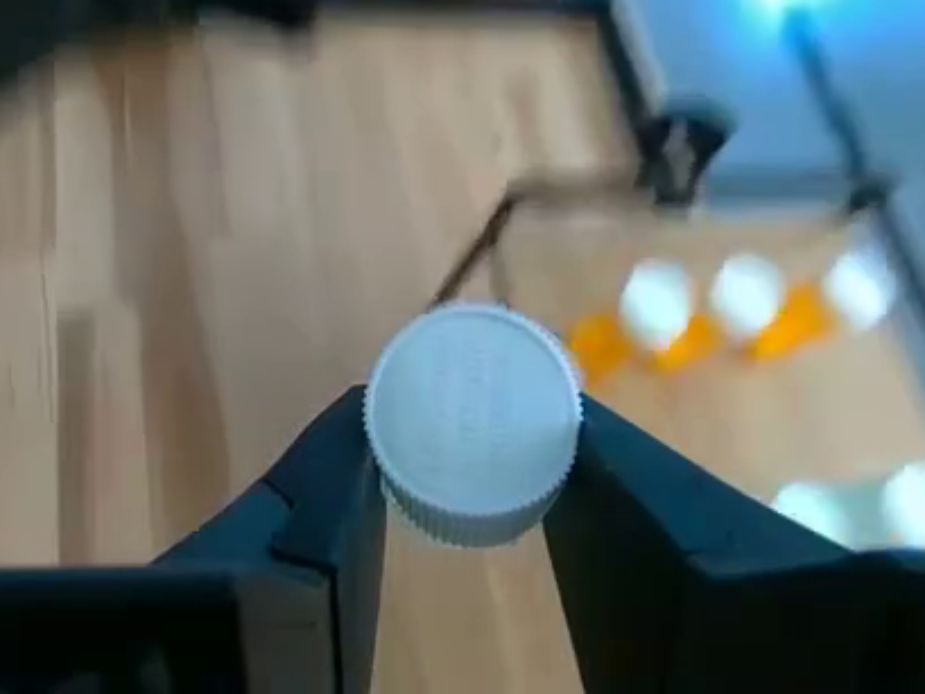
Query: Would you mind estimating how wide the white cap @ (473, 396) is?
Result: Maybe 2.5 centimetres.
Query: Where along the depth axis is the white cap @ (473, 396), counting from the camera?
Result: Somewhere near 8.5 centimetres.
